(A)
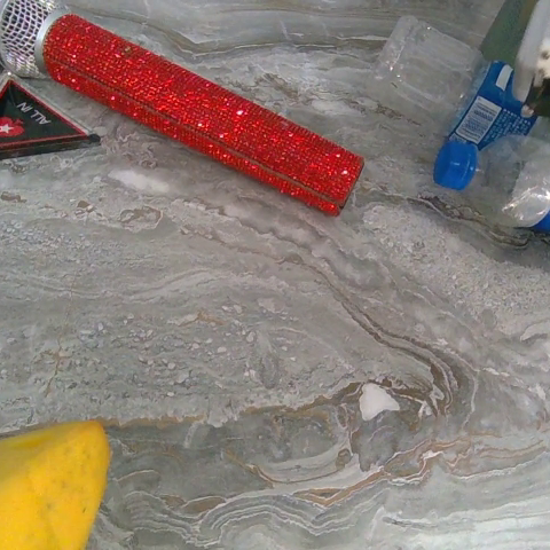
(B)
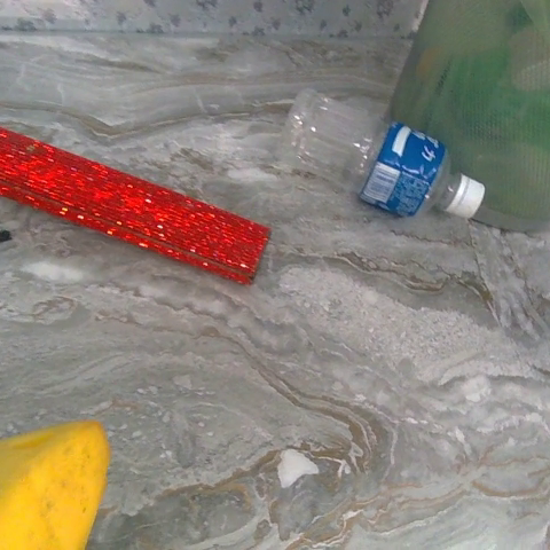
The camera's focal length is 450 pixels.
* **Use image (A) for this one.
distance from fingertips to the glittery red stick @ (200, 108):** 21 centimeters
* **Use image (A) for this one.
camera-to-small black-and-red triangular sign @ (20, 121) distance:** 24 centimeters
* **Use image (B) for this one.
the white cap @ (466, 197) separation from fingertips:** 29 centimeters
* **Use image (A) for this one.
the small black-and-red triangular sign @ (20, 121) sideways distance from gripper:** 17 centimeters to the left
